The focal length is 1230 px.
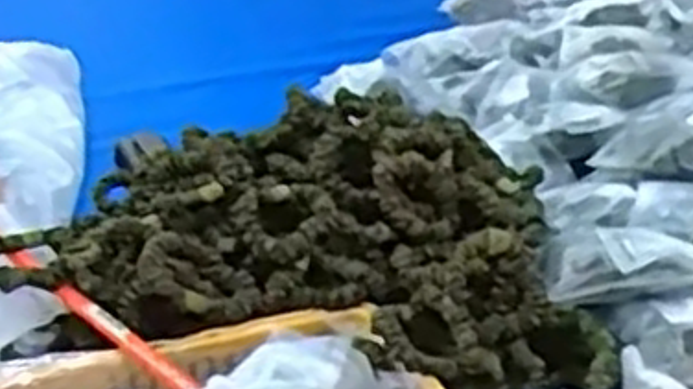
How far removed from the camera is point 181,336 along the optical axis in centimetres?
74.7

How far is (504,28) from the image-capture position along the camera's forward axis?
1.276 metres

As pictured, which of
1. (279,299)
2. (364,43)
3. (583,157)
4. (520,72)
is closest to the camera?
(279,299)

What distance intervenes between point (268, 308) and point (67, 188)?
0.277 meters

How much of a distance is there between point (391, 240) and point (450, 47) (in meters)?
0.545

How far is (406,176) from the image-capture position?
0.830 meters

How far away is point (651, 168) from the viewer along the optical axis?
95.3cm

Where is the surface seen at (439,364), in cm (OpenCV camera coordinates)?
(5.4, 9.9, 73.5)

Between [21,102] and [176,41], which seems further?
[176,41]

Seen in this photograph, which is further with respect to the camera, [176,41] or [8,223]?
[176,41]

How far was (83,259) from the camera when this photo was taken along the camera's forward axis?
2.514 ft

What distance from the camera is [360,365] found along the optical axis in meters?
0.702

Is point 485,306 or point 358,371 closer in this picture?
point 358,371

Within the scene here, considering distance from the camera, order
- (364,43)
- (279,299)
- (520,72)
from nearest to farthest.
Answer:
(279,299)
(520,72)
(364,43)

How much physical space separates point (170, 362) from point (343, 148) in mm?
205

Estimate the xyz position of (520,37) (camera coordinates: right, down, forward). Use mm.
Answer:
(177, -159, 1257)

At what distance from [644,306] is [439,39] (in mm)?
587

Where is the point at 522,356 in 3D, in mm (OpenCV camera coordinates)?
(108, 99, 773)

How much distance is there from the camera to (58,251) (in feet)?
2.598

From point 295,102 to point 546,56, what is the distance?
39.5cm

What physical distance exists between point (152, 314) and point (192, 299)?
0.086 feet

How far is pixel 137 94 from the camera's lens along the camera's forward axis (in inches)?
49.48

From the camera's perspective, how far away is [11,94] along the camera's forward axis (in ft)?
3.648
